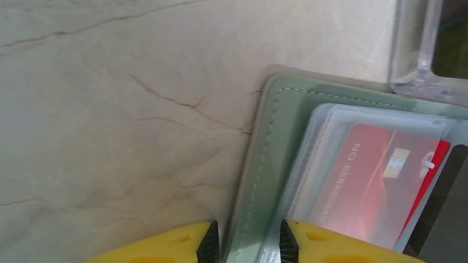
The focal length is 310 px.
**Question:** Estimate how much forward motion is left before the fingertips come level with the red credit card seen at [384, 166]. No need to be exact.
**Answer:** 14 mm more.

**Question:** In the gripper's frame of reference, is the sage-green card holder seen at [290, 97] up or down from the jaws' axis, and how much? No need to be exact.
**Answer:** The TCP, moving up or down in gripper coordinates to center on the sage-green card holder seen at [290, 97], needs to go 41 mm up.

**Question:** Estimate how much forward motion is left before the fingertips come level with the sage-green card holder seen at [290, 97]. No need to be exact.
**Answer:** 9 mm more.

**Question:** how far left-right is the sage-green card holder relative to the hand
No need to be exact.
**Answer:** Roughly 11 mm to the right for the sage-green card holder.

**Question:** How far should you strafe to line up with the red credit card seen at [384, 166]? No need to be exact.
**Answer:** 44 mm to the right or so.

